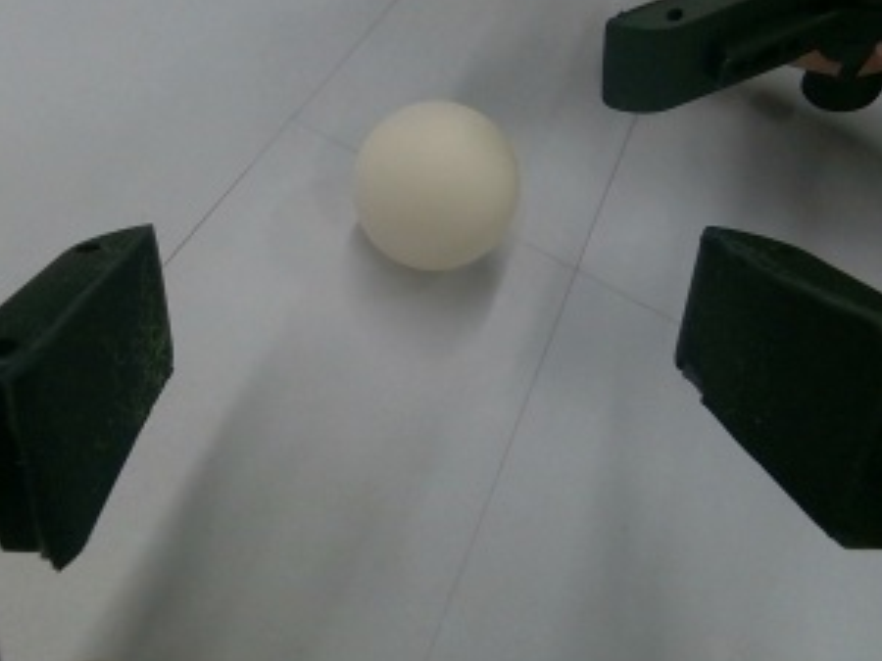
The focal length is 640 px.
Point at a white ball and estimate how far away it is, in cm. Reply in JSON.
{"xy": [433, 165], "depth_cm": 13.8}
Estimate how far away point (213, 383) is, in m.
0.141
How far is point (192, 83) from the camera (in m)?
0.184
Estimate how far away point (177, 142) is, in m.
0.172
